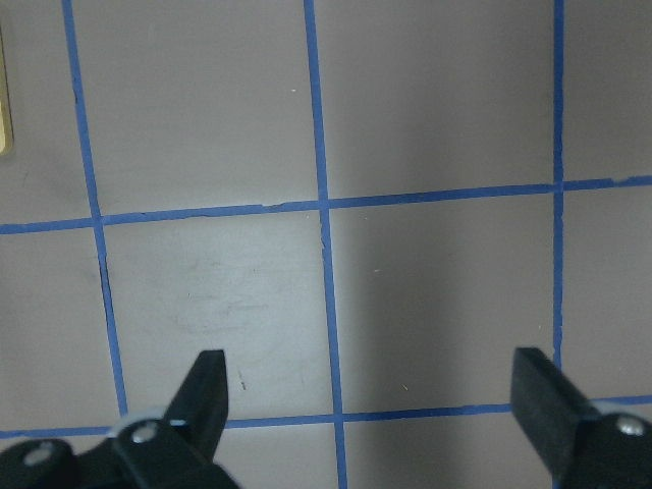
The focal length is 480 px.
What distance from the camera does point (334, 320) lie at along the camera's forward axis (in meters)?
0.523

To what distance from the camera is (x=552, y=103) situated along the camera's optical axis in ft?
1.583

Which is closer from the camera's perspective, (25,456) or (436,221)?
(25,456)

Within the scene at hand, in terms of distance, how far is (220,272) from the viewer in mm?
518

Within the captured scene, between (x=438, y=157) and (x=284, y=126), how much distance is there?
0.162 meters

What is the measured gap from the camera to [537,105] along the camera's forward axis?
48.3 cm

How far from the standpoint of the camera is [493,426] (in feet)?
1.765

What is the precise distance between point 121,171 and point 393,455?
436mm

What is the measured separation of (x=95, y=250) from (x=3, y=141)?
14.3cm

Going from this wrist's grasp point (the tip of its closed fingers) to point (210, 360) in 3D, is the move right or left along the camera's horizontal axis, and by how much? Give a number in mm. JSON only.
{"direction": "left", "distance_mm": 47}

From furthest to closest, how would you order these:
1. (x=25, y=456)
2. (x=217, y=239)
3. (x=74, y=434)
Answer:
(x=74, y=434)
(x=217, y=239)
(x=25, y=456)

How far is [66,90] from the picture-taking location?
491 mm

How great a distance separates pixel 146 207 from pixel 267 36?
21.8cm

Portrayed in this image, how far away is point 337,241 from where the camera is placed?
51.0 cm

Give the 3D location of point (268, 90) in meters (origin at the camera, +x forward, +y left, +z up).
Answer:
(0.488, 0.068, 0.157)

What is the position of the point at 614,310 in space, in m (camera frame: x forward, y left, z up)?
(0.514, -0.303, -0.072)

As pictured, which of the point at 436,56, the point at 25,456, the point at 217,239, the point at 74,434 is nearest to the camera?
the point at 25,456

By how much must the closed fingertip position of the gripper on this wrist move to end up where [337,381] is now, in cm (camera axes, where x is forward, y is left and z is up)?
(37.5, 0.8, -11.6)

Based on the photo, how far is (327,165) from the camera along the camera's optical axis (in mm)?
498

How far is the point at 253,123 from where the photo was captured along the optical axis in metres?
0.493

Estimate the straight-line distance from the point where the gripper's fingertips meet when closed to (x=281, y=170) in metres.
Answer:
0.366

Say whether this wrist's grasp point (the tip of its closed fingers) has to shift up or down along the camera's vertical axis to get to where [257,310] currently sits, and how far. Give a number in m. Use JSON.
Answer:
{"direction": "down", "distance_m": 0.035}

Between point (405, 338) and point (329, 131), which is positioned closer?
point (329, 131)

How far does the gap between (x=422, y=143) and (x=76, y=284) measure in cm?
40.4

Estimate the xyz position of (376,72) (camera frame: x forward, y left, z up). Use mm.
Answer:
(482, -42, 173)

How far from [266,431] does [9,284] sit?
329mm
